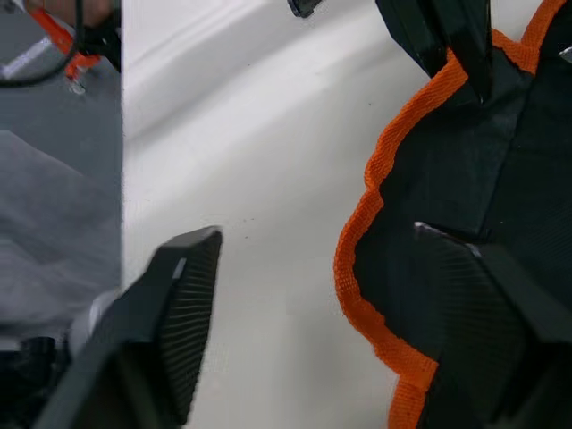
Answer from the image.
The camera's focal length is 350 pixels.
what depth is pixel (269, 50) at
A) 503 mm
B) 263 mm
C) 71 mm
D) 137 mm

B

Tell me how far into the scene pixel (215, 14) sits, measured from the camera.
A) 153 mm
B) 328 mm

B

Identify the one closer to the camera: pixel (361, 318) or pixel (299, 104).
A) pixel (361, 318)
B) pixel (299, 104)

A

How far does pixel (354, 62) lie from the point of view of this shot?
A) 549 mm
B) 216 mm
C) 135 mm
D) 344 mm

B

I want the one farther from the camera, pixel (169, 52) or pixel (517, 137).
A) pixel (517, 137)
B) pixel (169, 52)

B

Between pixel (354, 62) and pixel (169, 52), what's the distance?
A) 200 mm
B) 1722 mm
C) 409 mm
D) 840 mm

A

